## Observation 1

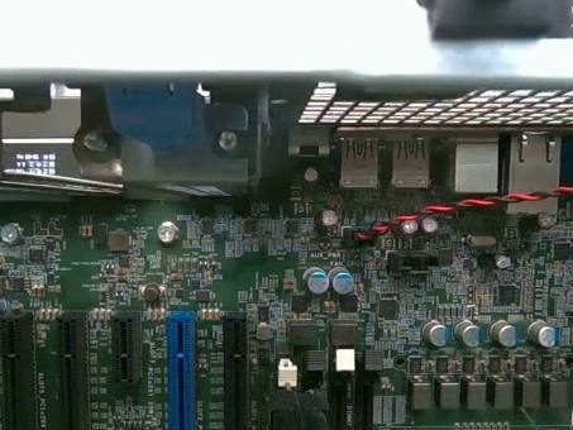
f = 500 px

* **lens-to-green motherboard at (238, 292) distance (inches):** 7.4
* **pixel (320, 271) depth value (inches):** 7.3
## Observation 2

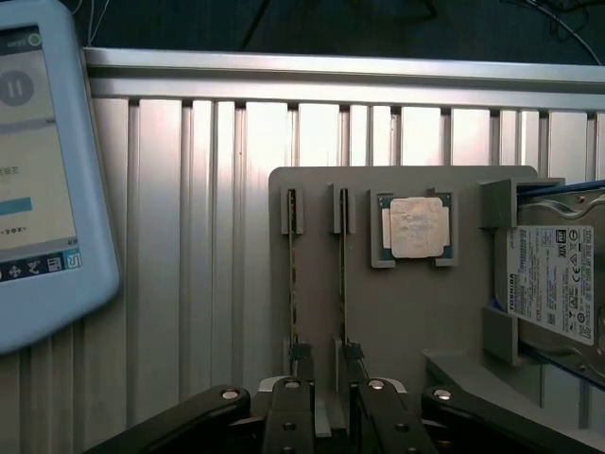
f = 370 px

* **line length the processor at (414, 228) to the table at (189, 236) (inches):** 6.6
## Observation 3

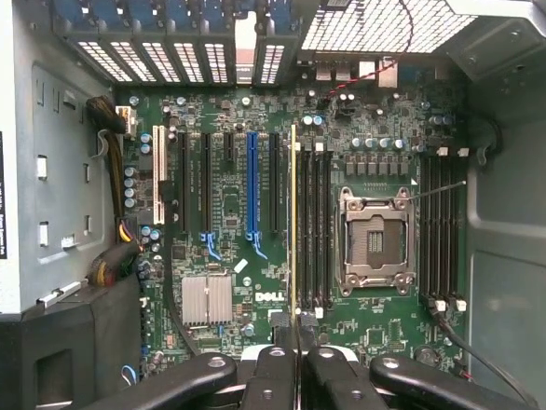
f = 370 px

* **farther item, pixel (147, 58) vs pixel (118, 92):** pixel (118, 92)
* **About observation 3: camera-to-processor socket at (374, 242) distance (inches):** 13.7
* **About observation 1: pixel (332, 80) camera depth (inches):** 1.5
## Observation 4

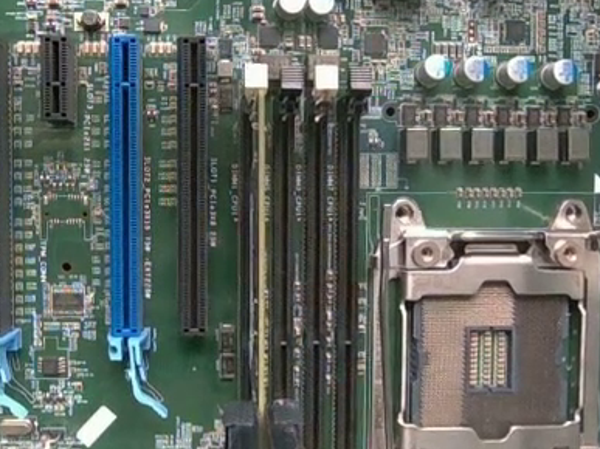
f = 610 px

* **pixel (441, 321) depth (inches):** 8.0
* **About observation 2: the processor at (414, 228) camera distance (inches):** 10.5
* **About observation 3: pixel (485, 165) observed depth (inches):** 13.2
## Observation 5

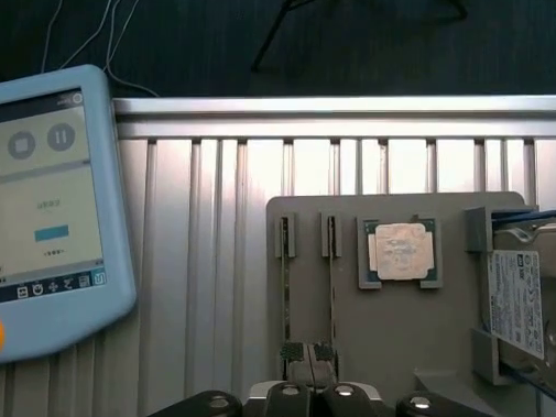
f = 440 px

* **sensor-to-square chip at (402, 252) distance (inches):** 13.2
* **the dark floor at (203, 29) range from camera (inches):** 49.8
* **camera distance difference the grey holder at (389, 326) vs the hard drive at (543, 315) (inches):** 3.9
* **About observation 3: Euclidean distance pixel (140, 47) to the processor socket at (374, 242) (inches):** 10.0
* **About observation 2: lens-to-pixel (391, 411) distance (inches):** 3.6
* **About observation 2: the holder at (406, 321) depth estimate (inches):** 11.1
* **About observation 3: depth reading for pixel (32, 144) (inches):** 7.8
